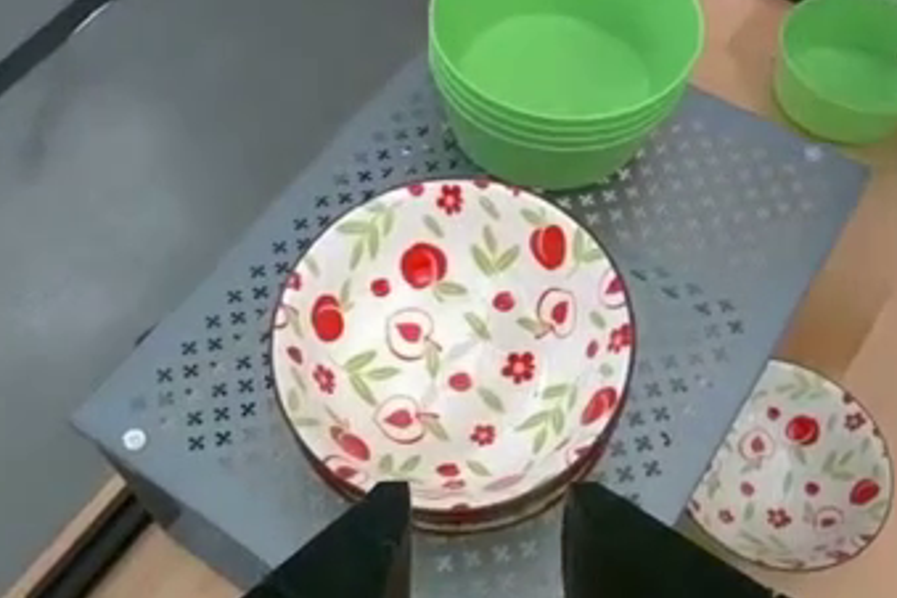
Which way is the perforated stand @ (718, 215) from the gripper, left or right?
Pretty sure it's right.
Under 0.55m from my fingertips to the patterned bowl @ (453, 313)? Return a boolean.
True
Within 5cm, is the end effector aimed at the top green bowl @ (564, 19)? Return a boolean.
False
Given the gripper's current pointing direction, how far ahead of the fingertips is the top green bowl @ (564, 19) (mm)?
I'd say 370mm.
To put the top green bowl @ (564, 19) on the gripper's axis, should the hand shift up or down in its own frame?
It's up in the gripper's frame.
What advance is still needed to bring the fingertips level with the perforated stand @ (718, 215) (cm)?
Roughly 31.3cm ahead of the tips.
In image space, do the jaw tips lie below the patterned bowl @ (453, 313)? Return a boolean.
True.
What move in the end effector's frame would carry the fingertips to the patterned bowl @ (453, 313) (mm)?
Move 12mm right, 35mm down and 223mm forward.
